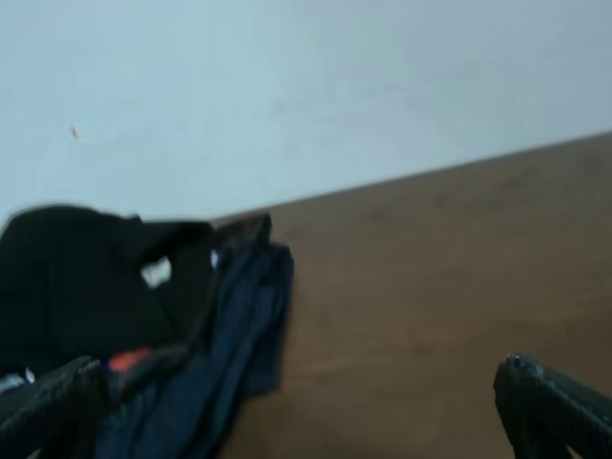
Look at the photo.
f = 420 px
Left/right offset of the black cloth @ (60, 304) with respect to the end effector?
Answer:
Roughly 17.9 centimeters to the left.
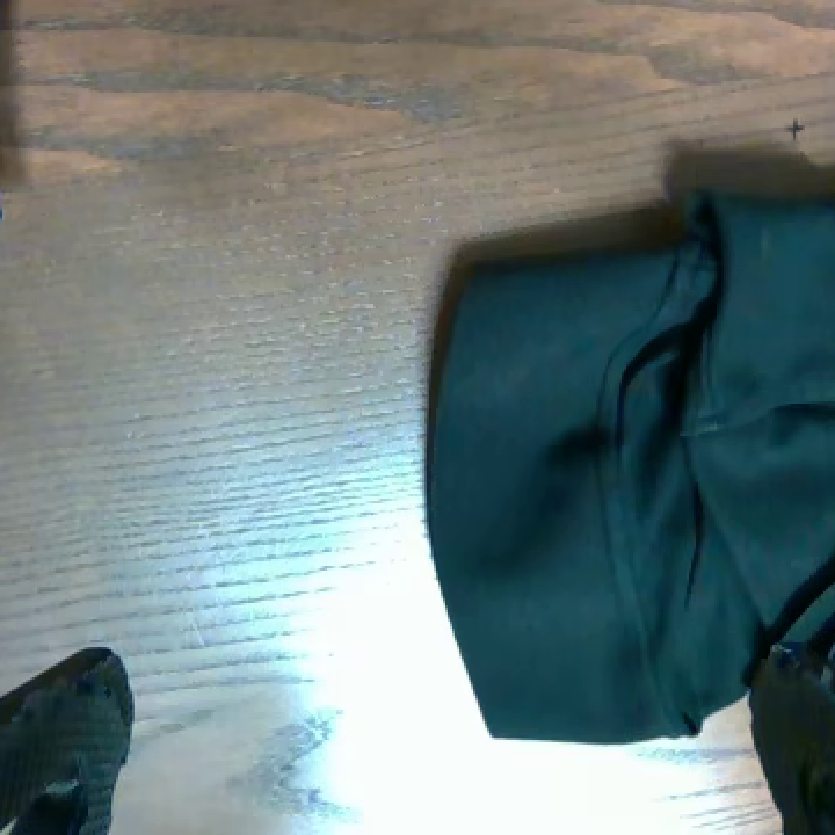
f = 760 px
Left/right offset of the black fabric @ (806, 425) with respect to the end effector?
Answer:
Roughly 12.6 centimeters to the right.
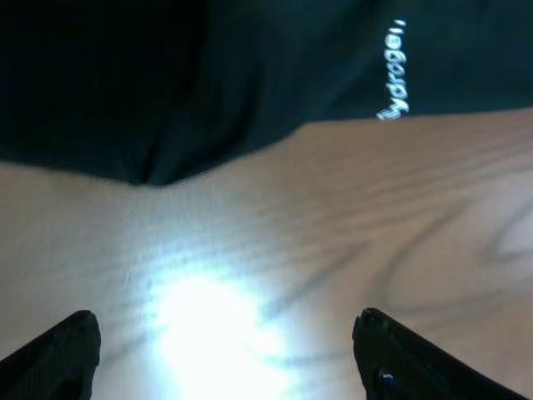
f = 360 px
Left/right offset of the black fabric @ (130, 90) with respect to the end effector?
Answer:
Roughly 4.4 centimeters to the left.
